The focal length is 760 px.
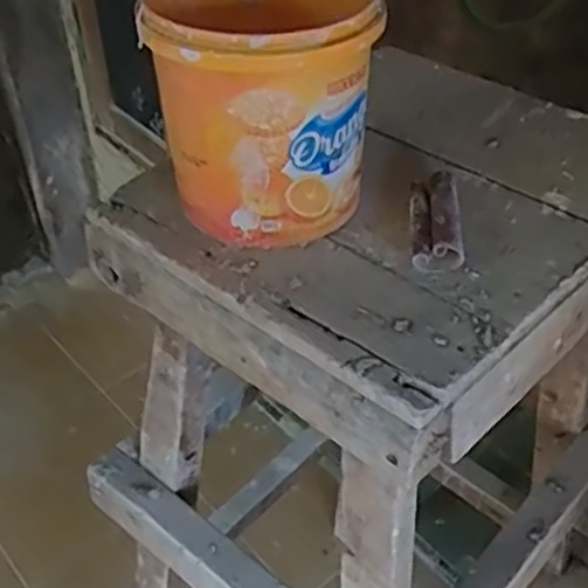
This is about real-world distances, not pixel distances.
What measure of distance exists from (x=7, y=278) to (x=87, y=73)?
58.7 cm

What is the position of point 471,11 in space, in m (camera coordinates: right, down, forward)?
(0.295, -0.468, 1.268)

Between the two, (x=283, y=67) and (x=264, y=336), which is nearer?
(x=283, y=67)

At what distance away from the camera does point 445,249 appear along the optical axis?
0.535 m

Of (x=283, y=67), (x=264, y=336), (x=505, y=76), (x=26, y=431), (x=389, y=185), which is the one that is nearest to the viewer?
(x=283, y=67)

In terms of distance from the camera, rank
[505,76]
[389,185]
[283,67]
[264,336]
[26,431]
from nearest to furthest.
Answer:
1. [283,67]
2. [264,336]
3. [389,185]
4. [505,76]
5. [26,431]

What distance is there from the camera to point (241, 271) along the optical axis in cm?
54.9

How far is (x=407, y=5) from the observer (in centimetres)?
128.9

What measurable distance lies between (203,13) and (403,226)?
0.214 metres

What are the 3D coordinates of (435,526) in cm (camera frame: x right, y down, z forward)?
(30.3, 49.8, 159.5)

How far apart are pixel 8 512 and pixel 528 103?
1360 millimetres

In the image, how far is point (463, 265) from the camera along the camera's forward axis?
0.542m

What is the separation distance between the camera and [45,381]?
1.878 metres

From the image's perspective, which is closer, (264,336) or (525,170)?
(264,336)

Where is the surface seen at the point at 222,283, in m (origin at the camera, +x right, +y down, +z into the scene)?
(-0.050, -0.007, 0.543)

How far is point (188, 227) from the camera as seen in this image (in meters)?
0.570

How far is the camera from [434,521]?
159.3 centimetres

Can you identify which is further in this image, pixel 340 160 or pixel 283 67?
pixel 340 160

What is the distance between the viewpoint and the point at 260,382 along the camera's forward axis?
0.553m

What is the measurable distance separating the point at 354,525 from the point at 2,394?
1444 millimetres

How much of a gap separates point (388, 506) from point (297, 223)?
0.221 m

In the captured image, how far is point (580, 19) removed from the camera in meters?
1.231

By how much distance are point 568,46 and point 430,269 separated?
888mm
